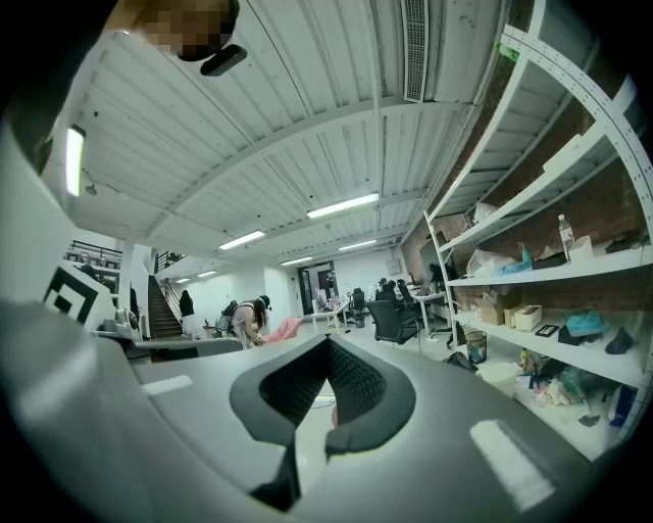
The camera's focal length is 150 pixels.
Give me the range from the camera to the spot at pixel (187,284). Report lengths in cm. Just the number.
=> 526.7
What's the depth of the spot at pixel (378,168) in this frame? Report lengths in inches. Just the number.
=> 76.3
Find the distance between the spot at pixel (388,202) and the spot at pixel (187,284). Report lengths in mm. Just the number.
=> 8046
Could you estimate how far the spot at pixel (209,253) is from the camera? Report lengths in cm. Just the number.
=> 370.2
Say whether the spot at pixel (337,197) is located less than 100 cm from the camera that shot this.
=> No
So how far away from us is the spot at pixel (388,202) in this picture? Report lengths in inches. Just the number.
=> 105.6
